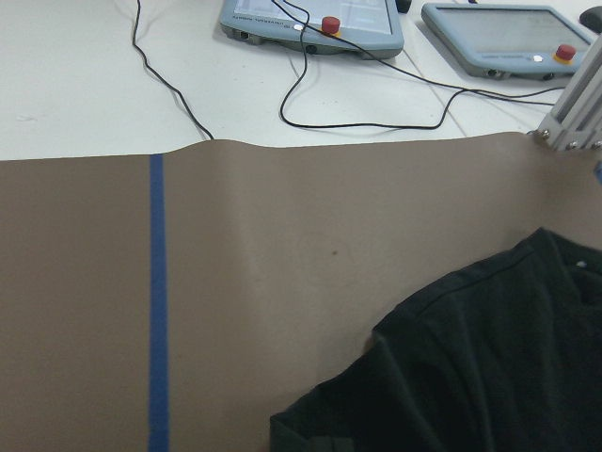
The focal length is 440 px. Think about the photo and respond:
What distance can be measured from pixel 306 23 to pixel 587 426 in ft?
2.12

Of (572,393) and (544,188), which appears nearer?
(572,393)

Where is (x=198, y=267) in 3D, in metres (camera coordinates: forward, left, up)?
(0.291, 0.069, -0.026)

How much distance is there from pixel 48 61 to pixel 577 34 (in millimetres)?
918

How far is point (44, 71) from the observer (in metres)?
0.59

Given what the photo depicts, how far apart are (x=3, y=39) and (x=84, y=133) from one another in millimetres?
258

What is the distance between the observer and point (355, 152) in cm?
39.1

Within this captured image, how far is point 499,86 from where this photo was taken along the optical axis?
2.362ft

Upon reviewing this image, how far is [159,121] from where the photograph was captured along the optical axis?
550 mm

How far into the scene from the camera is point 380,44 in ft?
2.29

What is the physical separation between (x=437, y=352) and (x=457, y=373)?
0.051 feet

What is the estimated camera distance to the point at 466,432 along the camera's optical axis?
0.24 meters

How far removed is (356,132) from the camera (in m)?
0.59

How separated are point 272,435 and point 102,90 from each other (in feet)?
1.69

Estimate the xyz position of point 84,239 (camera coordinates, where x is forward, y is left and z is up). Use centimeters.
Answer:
(29.4, 14.6, -0.7)

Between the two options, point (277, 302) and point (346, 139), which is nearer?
point (277, 302)

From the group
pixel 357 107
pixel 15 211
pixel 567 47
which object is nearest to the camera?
pixel 15 211

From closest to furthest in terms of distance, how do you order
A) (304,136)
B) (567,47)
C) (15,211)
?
(15,211), (304,136), (567,47)

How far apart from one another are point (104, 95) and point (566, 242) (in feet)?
1.80

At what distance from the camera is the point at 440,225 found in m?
0.35

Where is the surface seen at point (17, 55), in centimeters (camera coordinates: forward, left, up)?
(60.1, 39.3, 24.0)

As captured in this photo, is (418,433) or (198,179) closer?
(418,433)

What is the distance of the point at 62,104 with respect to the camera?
546 mm
